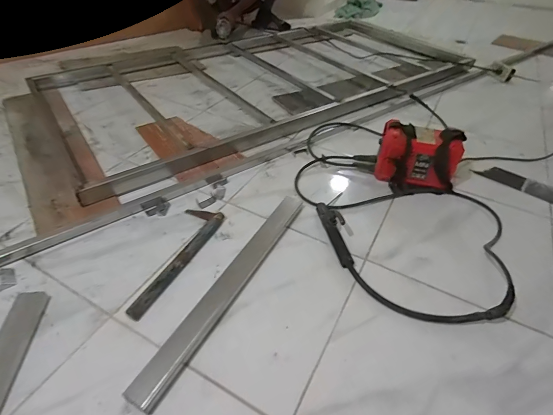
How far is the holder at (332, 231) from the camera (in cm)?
81.5
